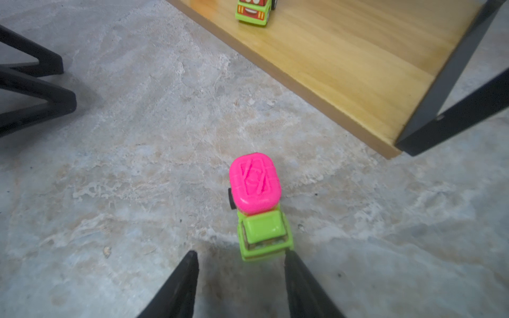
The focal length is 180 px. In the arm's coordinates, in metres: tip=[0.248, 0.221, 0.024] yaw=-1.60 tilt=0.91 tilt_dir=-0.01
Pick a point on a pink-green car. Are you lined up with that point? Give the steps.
Pink-green car: at (259, 209)
Spot straight below the gripper: (239, 259)
Offset right in the image ≈ 0.009 m
Offset up in the image ≈ 0.021 m
Image right, in the arm's axes = (cos(yaw), sin(yaw)) = (cos(-1.60), sin(-1.60)) = (-0.029, -1.000)
Image up, in the arm's axes = (-sin(yaw), cos(yaw)) = (1.000, -0.029)
Move = offset right × image right + offset up × image up = 0.009 × (-0.029, -1.000) + 0.021 × (1.000, -0.029) = (0.021, -0.010) m
Goal = tip + move = (0.248, 0.221) + (0.021, -0.010) = (0.269, 0.211) m
Distance to move = √(0.021² + (-0.010)²) = 0.023 m
Lined up (within 0.02 m)? 0.023 ≥ 0.02, so no
